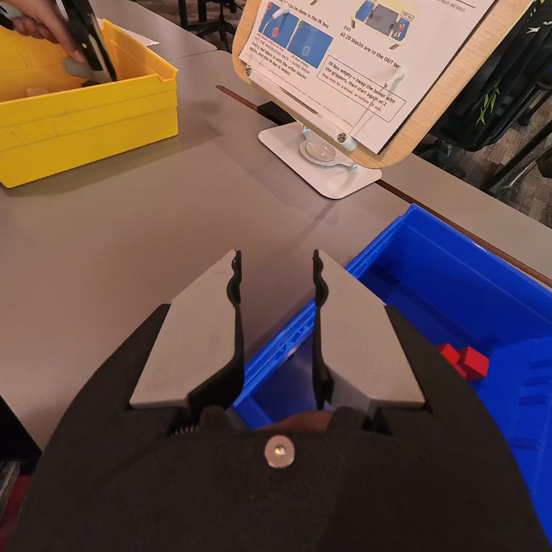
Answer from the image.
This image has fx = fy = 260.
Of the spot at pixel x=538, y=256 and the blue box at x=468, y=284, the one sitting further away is the spot at pixel x=538, y=256.
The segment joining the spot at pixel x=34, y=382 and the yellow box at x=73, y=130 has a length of 32.1 centimetres.
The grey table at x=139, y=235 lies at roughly 34.2 centimetres from the camera.
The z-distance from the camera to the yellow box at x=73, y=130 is 34.8 centimetres.
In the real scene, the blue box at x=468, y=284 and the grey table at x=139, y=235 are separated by 42.4 centimetres, point to point.
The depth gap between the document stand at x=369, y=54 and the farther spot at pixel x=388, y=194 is 17.1 centimetres.
